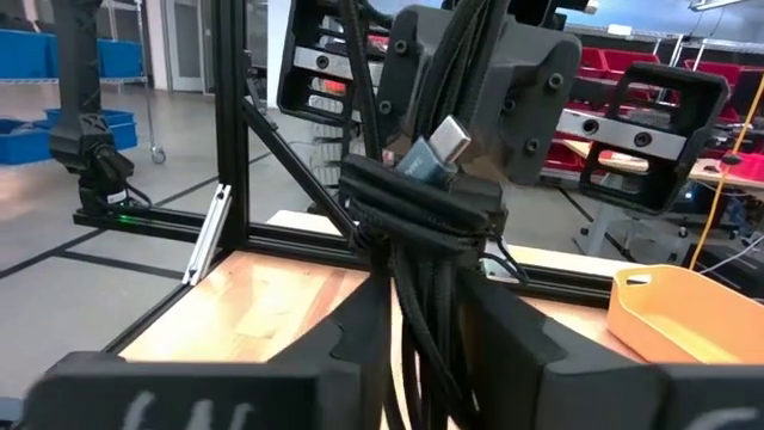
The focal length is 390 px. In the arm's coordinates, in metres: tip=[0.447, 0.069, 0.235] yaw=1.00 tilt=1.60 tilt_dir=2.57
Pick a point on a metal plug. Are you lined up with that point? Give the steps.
Metal plug: pixel (448, 141)
Spot straight below the gripper: (421, 281)
Offset right in the picture ≈ 0.002 m
Offset up in the picture ≈ -0.003 m
Picture right, in the arm's axes = (cos(yaw), sin(yaw)) = (cos(1.00), sin(1.00)) = (0.540, 0.841)
Picture up, in the arm's axes = (-sin(yaw), cos(yaw)) = (-0.841, 0.540)
Move = offset right · picture right + offset up · picture up = 0.002 · (0.540, 0.841) + (-0.003) · (-0.841, 0.540) = (0.004, 0.000) m
New position = tip + move = (0.447, 0.069) + (0.004, 0.000) = (0.451, 0.069) m
Distance to move = √(0.004² + 0.000²) = 0.004 m
Lined up (within 0.02 m)? 0.004 < 0.02, so yes
